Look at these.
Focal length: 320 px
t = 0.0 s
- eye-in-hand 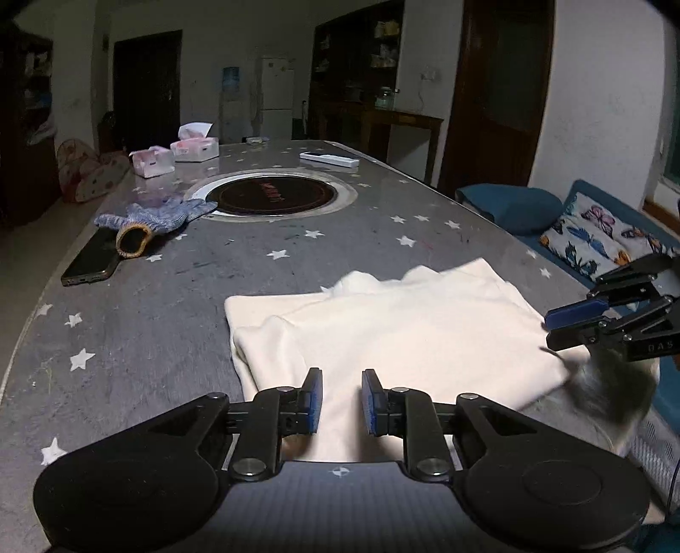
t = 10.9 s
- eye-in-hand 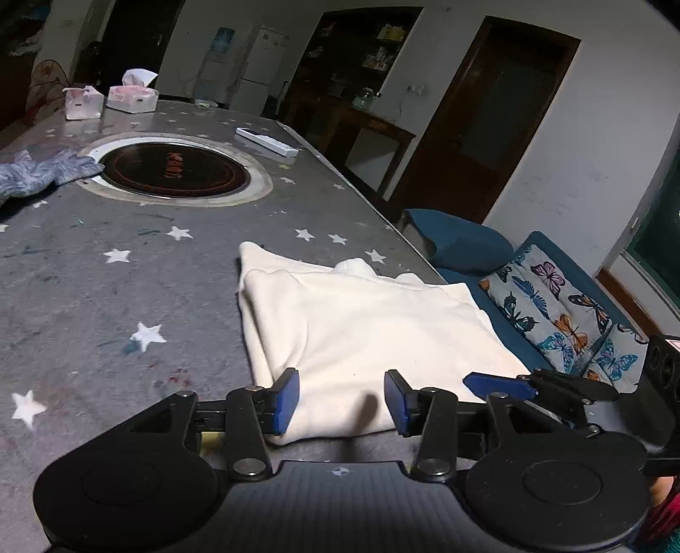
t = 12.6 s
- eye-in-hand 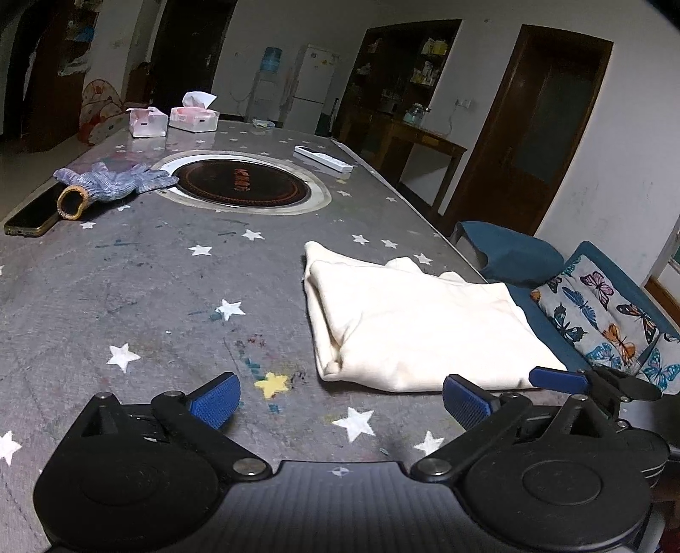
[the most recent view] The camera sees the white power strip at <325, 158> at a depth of 678 mm.
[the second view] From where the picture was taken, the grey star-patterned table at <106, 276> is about 188 mm away.
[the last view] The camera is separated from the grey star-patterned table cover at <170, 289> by 234 mm.
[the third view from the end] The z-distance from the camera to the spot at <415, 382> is 190 mm.
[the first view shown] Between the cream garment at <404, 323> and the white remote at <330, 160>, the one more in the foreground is the cream garment.
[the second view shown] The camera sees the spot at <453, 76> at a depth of 1907 mm.
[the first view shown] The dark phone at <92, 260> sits 296 mm from the camera.
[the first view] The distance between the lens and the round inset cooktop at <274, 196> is 527 mm.
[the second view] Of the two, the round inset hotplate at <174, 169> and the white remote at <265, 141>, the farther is the white remote.
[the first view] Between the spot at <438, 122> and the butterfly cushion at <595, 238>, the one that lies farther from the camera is the spot at <438, 122>.
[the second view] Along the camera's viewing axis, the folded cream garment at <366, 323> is 231 mm out.
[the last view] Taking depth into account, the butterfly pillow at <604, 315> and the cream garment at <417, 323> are 1413 mm apart.
